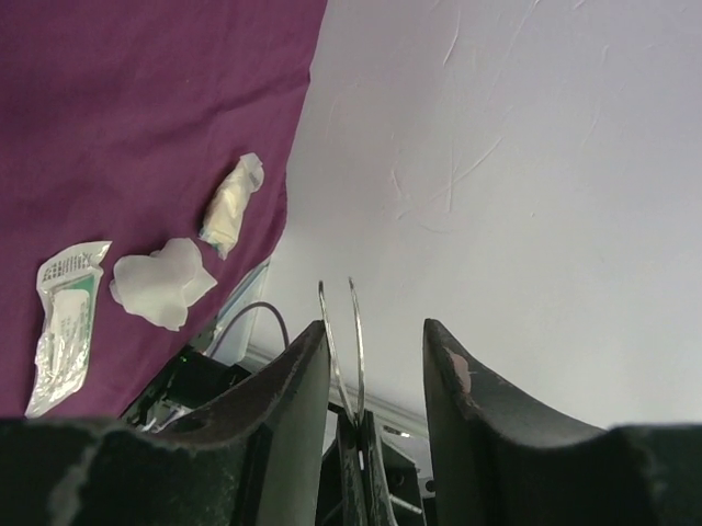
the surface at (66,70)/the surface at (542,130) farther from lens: the surface at (542,130)
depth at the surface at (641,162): 601 mm
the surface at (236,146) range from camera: 489 mm
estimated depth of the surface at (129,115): 310 mm
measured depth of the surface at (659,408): 769 mm
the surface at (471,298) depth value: 767 mm
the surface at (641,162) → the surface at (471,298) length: 315 mm
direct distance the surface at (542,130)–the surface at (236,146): 398 mm
